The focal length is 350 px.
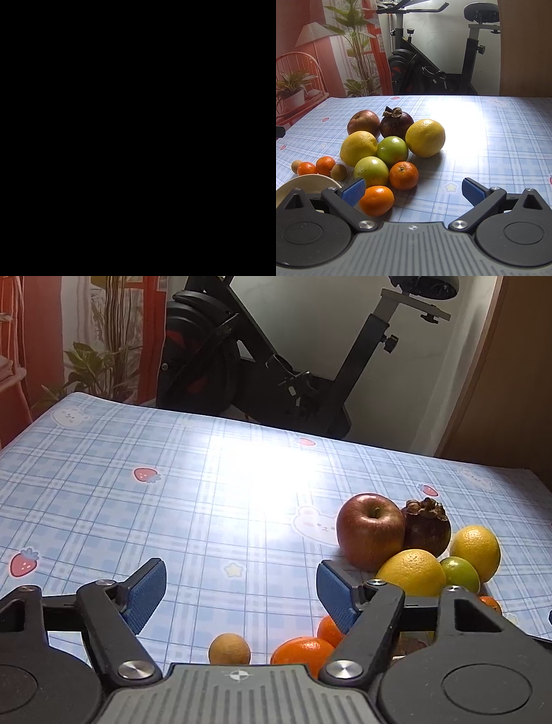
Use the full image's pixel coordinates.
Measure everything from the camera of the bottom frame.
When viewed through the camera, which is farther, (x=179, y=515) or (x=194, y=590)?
(x=179, y=515)

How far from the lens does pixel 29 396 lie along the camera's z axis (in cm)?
64.4

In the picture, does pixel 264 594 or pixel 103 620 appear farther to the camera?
pixel 264 594

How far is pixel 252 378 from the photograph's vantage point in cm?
110.3

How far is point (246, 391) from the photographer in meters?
1.12

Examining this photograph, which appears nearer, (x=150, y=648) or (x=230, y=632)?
(x=150, y=648)

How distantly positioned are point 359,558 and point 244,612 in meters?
0.10

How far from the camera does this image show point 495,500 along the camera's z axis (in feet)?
1.54

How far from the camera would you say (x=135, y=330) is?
86.9 centimetres

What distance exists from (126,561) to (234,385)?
96.6 centimetres

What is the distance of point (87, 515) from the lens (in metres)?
0.29

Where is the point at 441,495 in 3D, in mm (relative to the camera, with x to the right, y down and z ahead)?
(225, -3, 442)

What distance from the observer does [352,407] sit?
1.30 m

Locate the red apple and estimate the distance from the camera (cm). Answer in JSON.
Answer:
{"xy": [372, 538], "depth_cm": 27.8}

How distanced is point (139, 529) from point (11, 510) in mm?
131

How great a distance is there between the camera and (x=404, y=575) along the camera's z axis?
247 millimetres

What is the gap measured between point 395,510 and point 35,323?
2.586 feet

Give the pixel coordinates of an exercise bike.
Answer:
[271,352]

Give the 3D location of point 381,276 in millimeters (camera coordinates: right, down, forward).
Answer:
(383, -753, 997)
